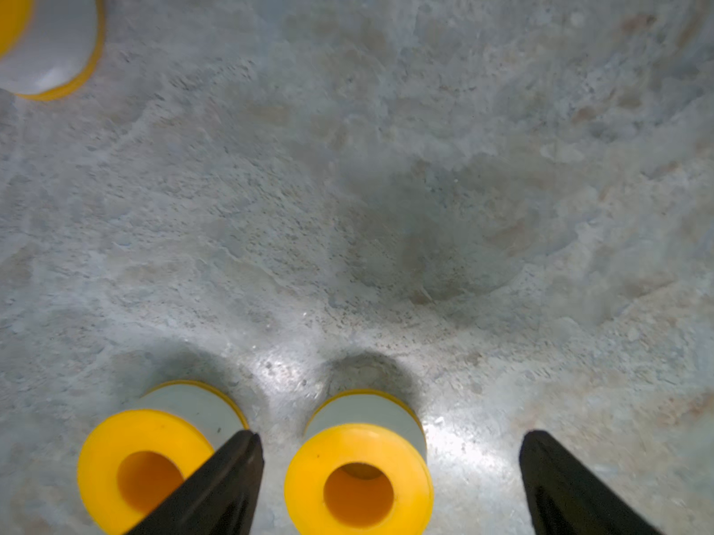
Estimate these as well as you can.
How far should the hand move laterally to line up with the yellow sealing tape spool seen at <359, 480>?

1.4 centimetres to the left

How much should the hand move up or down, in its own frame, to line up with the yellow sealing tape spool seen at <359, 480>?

5.1 centimetres down

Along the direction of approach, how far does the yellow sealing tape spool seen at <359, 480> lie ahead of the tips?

1.8 centimetres

